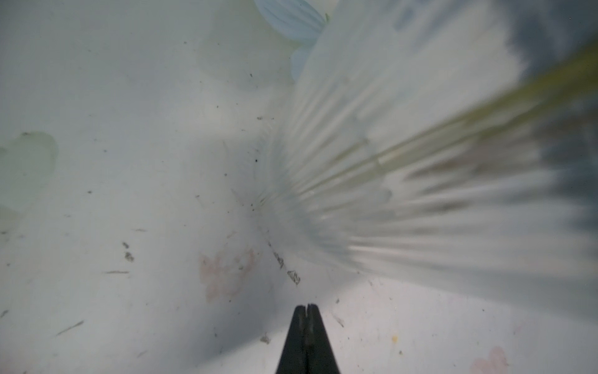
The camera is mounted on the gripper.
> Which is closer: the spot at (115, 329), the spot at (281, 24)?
the spot at (115, 329)
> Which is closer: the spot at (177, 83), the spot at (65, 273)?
the spot at (65, 273)
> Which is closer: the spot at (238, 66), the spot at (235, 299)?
the spot at (235, 299)
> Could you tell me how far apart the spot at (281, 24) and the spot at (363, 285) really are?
approximately 17.0 cm
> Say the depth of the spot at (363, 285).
approximately 13.2 cm
